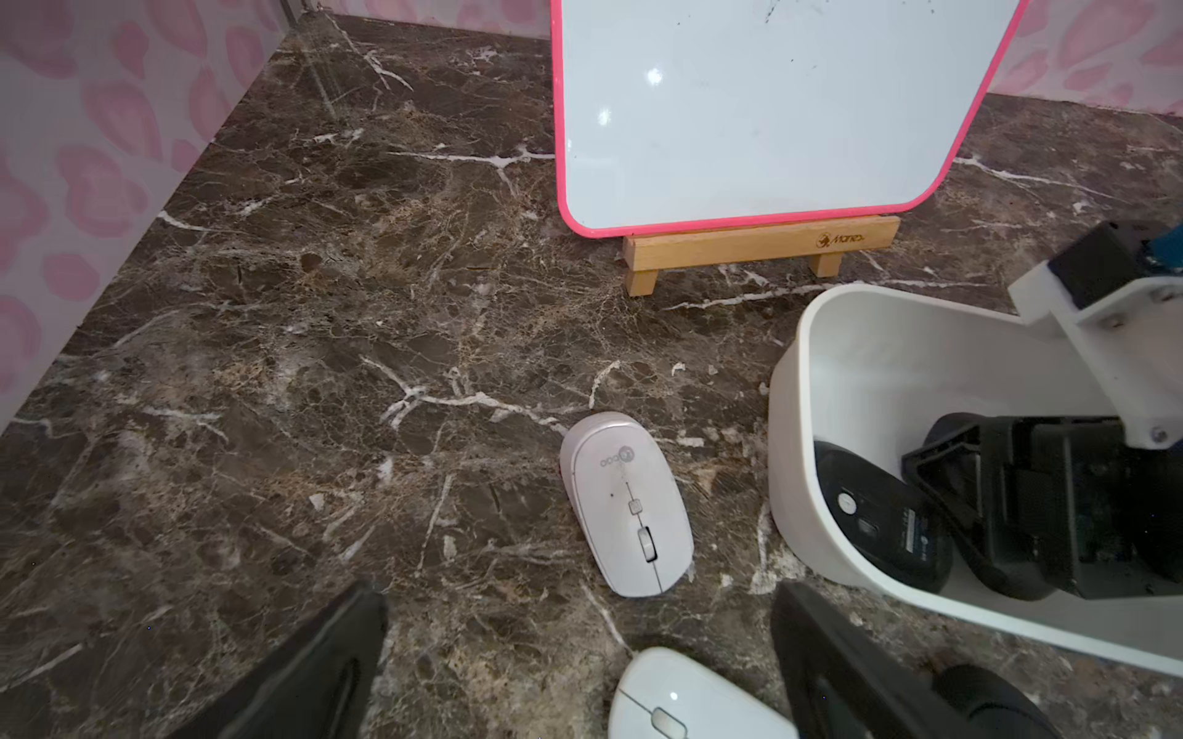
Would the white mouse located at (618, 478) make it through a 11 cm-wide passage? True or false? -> True.
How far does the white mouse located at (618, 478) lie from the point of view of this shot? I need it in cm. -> 22.6 cm.
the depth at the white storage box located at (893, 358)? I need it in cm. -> 28.3 cm.
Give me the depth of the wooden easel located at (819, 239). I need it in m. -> 0.281 m.
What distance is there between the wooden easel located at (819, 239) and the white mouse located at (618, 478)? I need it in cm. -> 20.6 cm.
